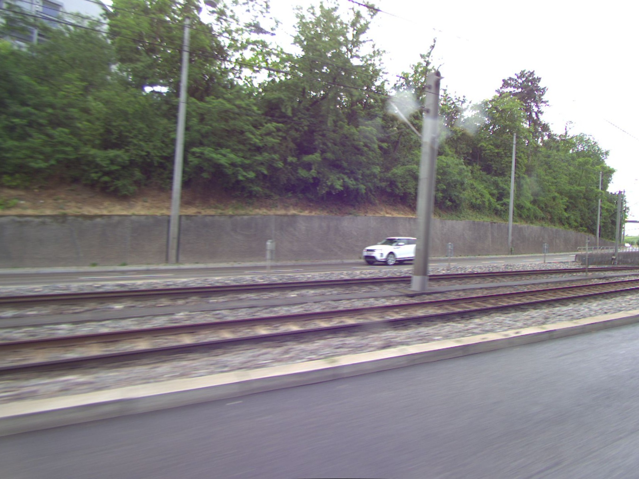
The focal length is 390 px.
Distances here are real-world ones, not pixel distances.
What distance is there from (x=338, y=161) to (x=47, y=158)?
1669 cm

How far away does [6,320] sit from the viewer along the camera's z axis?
22.7 feet

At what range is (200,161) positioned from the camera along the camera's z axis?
70.6 feet

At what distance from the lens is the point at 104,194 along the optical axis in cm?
2018

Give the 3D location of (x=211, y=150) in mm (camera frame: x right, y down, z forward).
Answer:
(-5633, -4463, 21009)

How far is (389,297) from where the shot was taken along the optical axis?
1038 centimetres

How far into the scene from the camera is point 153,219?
63.4ft

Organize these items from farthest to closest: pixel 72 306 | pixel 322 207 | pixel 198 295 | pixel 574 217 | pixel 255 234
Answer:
1. pixel 574 217
2. pixel 322 207
3. pixel 255 234
4. pixel 198 295
5. pixel 72 306

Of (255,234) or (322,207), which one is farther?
(322,207)

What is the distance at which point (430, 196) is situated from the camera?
11803 millimetres

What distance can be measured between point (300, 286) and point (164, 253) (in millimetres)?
11584

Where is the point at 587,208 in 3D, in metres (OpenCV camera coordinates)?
(42.08, -4.66, 59.30)

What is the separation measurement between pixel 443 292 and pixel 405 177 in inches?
803

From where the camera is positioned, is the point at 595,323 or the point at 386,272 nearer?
the point at 595,323

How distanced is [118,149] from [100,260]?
16.9 feet

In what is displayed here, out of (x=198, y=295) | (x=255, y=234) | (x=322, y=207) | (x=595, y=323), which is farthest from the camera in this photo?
(x=322, y=207)

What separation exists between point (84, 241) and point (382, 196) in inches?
785

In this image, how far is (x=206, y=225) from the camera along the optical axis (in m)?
20.7

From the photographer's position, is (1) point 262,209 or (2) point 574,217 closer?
(1) point 262,209

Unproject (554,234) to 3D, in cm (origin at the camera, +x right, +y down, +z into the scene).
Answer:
(2794, -63, 4511)

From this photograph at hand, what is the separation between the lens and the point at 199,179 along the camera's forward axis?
74.7 feet

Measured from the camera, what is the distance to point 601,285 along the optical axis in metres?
14.6

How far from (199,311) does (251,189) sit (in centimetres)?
1650
